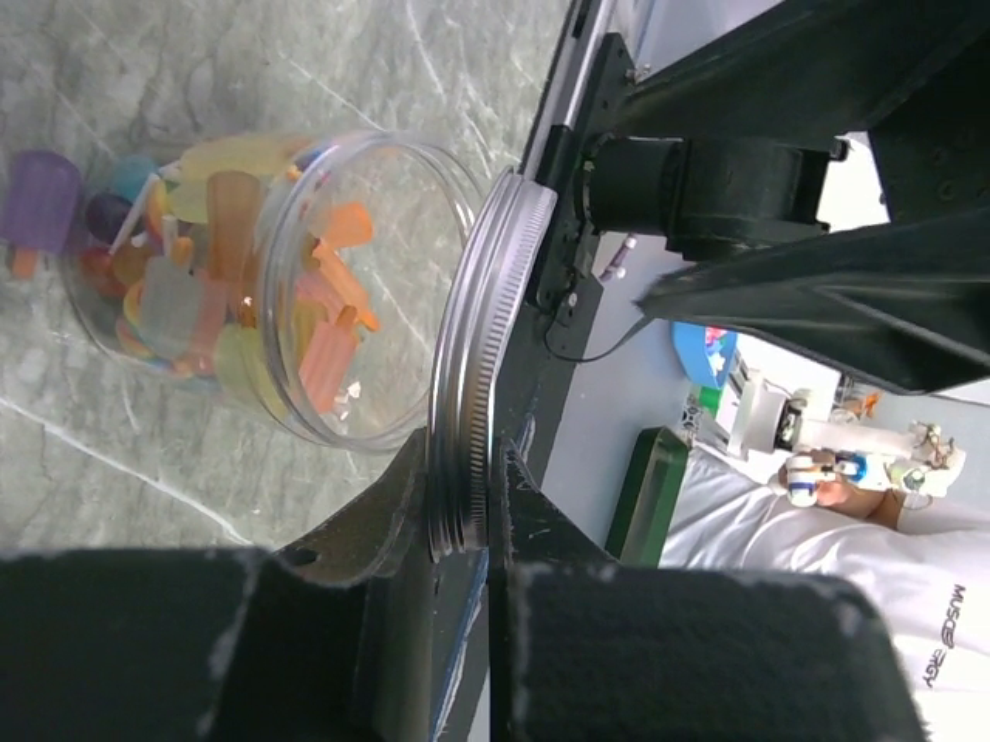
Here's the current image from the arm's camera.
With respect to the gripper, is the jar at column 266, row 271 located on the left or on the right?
Left
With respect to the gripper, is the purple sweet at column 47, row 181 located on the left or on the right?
Left
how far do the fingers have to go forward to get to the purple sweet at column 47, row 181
2.6 in
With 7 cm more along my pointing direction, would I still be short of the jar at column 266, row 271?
No
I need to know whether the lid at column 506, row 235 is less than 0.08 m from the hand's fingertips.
Yes
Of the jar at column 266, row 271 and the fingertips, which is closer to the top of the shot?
The jar at column 266, row 271
